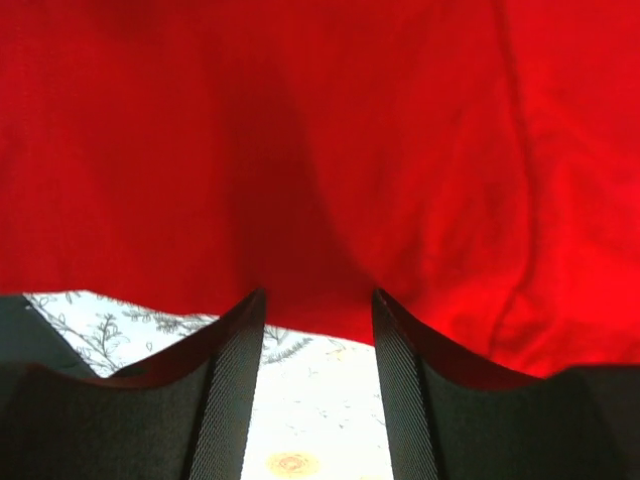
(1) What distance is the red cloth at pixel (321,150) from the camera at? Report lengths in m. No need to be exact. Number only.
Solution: 0.12
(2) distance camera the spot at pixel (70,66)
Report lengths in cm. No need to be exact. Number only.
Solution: 10
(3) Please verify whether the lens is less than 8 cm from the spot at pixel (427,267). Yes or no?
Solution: no
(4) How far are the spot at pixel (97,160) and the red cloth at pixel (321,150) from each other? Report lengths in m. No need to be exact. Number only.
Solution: 0.07
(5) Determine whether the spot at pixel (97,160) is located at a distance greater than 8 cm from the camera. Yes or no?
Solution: yes
